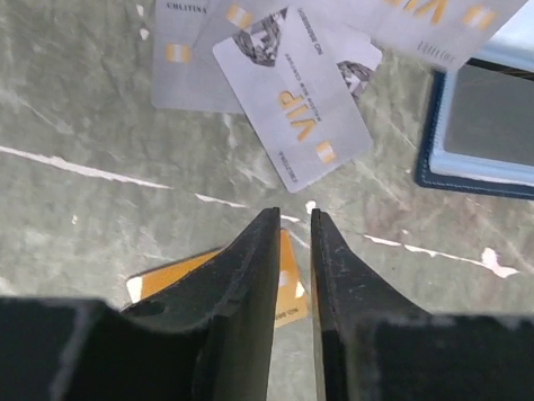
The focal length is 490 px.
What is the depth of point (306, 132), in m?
0.258
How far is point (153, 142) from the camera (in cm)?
23.8
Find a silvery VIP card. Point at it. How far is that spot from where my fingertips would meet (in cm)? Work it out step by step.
Where the fingertips would meet: pixel (295, 221), depth ~ 14.9 cm
Silvery VIP card: pixel (275, 59), depth ~ 24.6 cm
Forward = object depth - fingertip depth = 24.6 - 14.9 = 9.7 cm
Right of the fingertips ~ -1.4 cm
Down from the fingertips ~ -7.0 cm
Straight-line distance = sqrt(forward**2 + right**2 + down**2) = sqrt(9.7**2 + (-1.4)**2 + (-7.0)**2) = 12.0 cm
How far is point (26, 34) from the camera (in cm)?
21.4
